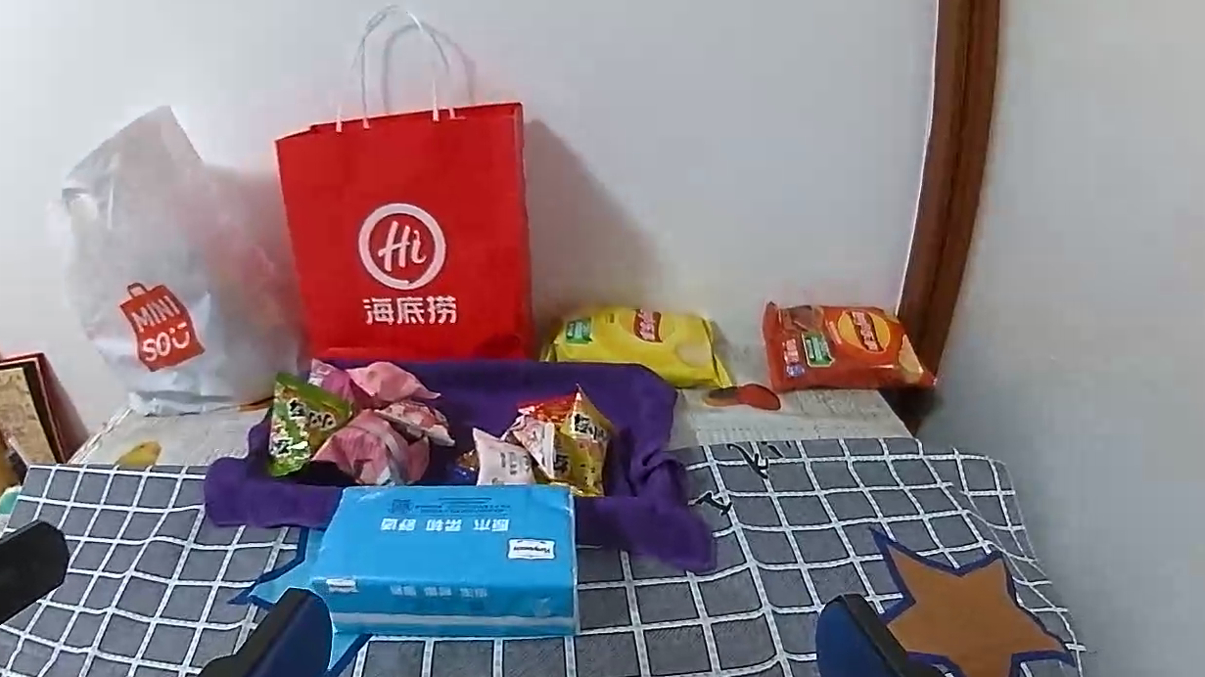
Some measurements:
true width of the blue box at [407, 558]:
0.09 m.
camera-to-yellow crisp bag at [673, 346] distance:
0.61 m.
the blue box at [407, 558] range from camera:
0.33 m.
